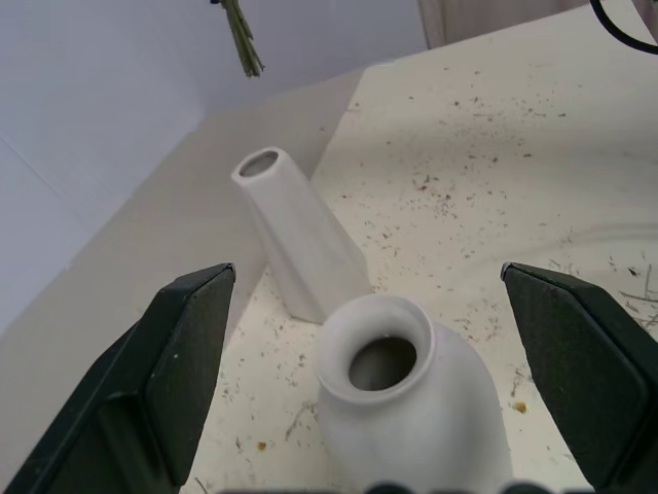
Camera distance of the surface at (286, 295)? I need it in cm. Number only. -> 32.5
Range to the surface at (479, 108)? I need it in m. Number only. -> 0.487
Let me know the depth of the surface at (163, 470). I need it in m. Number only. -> 0.067
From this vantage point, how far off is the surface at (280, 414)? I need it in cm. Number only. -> 29.0
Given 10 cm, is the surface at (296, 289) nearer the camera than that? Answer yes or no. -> No
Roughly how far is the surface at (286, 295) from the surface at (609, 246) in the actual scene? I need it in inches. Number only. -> 9.5
